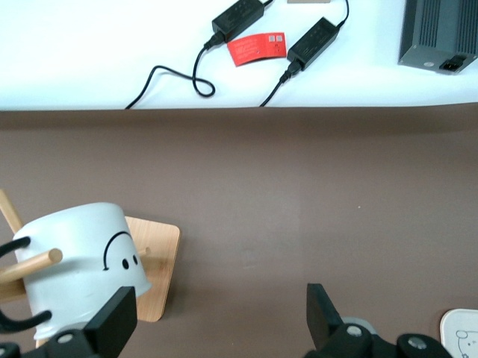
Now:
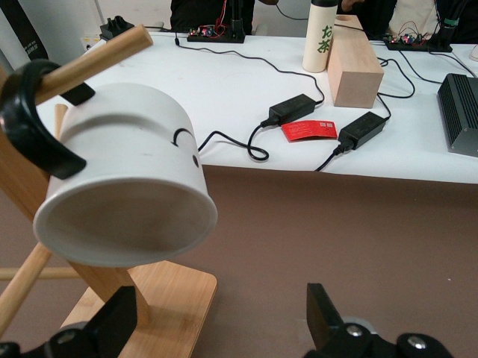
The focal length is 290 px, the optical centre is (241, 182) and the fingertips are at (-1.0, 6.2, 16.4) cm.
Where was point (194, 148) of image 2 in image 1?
[123, 245]
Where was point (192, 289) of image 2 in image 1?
[162, 239]
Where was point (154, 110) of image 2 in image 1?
[83, 244]
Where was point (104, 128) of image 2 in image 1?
[52, 281]
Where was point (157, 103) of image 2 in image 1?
[82, 233]
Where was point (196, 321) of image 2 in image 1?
[169, 262]
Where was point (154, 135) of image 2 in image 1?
[89, 272]
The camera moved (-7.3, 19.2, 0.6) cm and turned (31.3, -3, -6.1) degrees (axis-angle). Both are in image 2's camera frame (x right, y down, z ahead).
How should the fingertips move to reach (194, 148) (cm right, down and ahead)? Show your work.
Match in image 1: (123, 245)
Lens distortion: small
With the camera's turn undone = (123, 245) rotated by (-31.3, 3, 6.1) degrees = (88, 433)
Parallax in y = 433 - 148 = 285 px
Pixels from centre = 433 - 182 = 251 px
Depth = (focal length * move down - pixels from centre * move ahead) / parallax = (290 * 19.2 - 251 * 0.6) / 285 = (5568 - 150.6) / 285 = 5417.4 / 285 = 19.0 cm
Right of the camera = (x - centre x) * depth / focal length = (194 - 241) * 19.0 / 290 = -3.1 cm
Down from the camera = (y - centre y) * depth / focal length = (148 - 182) * 19.0 / 290 = -2.2 cm
Offset = (right, down, depth) - fingertips = (-3.1, -2.2, 19.0) - (-1.0, 6.2, 16.4) = (-2.1, -8.4, 2.6) cm
Between the fingers? no
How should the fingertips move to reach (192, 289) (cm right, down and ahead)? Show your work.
Match in image 1: (162, 239)
Lens distortion: small
With the camera's turn undone = (162, 239) rotated by (-31.3, 3, 6.1) degrees = (139, 431)
Parallax in y = 431 - 289 = 142 px
Pixels from centre = 431 - 182 = 249 px
Depth = (focal length * move down - pixels from centre * move ahead) / parallax = (290 * 19.2 - 249 * 0.6) / 142 = (5568 - 149.4) / 142 = 5418.6 / 142 = 38.2 cm
Right of the camera ~ -6.5 cm
Down from the camera ~ 14.3 cm
Offset = (right, down, depth) - fingertips = (-6.5, 14.3, 38.2) - (-1.0, 6.2, 16.4) = (-5.5, 8.1, 21.8) cm
Between the fingers? no
